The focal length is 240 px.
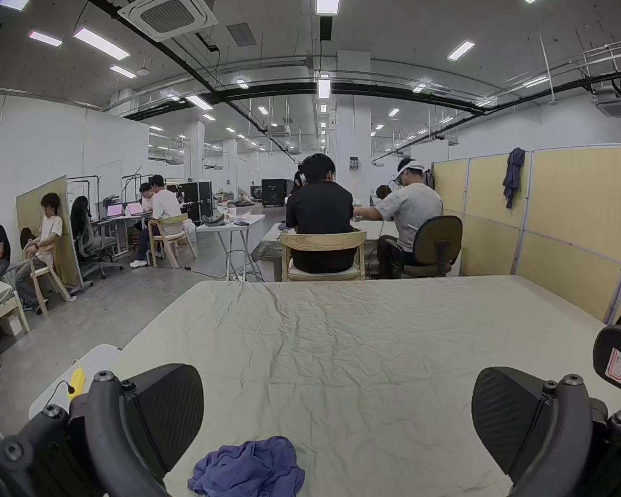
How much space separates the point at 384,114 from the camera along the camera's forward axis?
6.79 metres

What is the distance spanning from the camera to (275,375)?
60.7 cm

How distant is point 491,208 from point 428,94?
536.3 cm

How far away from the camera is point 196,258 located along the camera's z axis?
341.7cm

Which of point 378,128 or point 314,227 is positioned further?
point 378,128

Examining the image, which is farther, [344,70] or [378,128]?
[378,128]

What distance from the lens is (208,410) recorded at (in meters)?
0.48

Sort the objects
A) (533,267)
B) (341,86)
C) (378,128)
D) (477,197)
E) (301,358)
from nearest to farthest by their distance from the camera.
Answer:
(301,358), (533,267), (477,197), (341,86), (378,128)

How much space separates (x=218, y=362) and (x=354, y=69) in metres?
7.45

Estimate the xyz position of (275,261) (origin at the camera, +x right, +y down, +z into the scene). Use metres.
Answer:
(-0.330, 0.127, 2.253)

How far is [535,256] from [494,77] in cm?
754.4

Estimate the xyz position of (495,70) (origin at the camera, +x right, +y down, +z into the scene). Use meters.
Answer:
(5.294, -5.404, 4.302)

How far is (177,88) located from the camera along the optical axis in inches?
211.31

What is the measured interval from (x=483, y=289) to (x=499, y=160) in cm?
150.5

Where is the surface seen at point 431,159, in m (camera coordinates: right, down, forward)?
(1.853, -1.402, 3.236)

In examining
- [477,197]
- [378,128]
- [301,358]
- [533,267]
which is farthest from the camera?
[378,128]

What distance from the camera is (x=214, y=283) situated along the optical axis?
124.8 centimetres

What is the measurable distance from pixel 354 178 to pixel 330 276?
18.377 feet

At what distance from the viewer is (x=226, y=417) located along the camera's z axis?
1.516 ft

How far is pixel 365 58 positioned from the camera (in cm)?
543.3

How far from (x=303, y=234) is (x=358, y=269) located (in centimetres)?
46.7

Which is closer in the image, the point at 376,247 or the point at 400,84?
the point at 376,247

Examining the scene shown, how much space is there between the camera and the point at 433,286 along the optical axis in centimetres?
112.8
